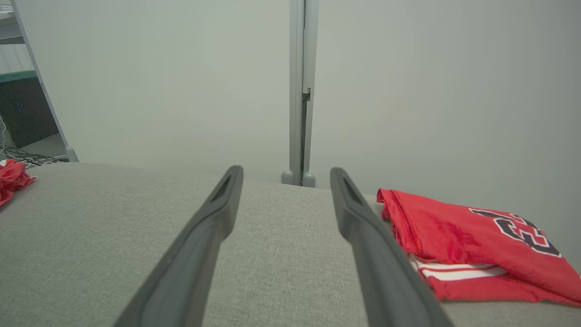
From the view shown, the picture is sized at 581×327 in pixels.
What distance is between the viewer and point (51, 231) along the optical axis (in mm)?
287

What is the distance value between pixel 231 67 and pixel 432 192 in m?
0.673

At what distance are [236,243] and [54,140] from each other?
7.328 ft

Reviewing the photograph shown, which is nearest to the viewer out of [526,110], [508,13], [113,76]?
[508,13]

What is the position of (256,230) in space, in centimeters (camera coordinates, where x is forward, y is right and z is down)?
(29.4, -4.3, 9.3)

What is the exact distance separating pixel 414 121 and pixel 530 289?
0.430 metres

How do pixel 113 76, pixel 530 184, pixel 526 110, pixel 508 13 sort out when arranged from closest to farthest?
1. pixel 508 13
2. pixel 526 110
3. pixel 530 184
4. pixel 113 76

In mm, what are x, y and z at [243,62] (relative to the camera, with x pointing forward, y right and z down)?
(603, -124, -270)

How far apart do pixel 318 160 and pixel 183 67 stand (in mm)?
489

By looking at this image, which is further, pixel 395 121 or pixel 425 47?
pixel 395 121

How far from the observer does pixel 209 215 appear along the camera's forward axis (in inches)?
3.02

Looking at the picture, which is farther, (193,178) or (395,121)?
(395,121)

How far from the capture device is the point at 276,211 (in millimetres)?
337

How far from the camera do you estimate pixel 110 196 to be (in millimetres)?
369

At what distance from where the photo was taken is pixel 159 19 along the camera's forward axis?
0.606m

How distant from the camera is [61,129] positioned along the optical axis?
2.911 ft

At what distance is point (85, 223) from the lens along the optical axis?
0.988 ft

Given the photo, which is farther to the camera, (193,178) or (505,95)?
(505,95)

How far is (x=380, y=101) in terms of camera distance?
563mm

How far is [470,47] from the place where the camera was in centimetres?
46.9

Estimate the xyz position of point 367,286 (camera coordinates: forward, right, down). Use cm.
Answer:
(6.5, 2.3, 3.7)

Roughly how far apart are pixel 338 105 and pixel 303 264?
449mm

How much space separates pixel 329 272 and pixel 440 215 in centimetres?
16.8
